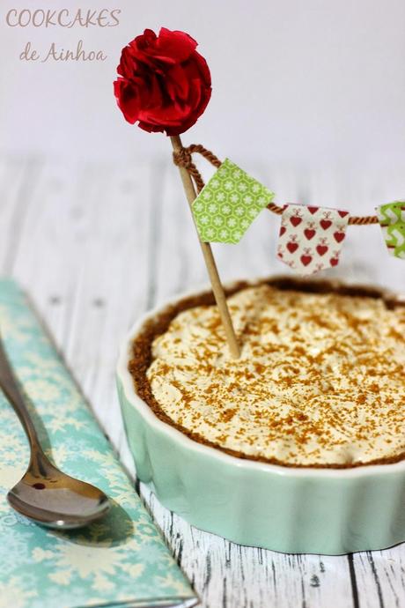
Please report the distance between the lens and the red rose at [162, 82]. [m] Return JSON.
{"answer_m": 0.34}
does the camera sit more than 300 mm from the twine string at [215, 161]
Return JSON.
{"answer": true}
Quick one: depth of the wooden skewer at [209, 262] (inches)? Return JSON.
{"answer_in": 15}
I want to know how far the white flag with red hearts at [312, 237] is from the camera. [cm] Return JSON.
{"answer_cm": 38}
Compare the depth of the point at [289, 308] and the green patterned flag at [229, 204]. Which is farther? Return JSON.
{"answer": "point at [289, 308]"}
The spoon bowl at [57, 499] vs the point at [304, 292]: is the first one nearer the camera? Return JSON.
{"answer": true}
